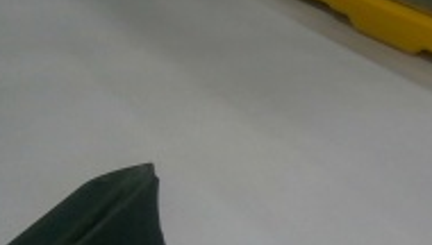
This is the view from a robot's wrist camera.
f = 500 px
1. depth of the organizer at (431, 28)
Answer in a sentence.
The z-distance from the camera to the organizer at (431, 28) is 291 millimetres.
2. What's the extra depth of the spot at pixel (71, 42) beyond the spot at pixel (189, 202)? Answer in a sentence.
The spot at pixel (71, 42) sits deeper in the scene than the spot at pixel (189, 202), by 128 millimetres.
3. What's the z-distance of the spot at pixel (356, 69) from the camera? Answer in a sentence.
From where the picture was taken, the spot at pixel (356, 69) is about 296 millimetres away.
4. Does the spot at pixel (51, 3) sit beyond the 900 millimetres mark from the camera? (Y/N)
N.
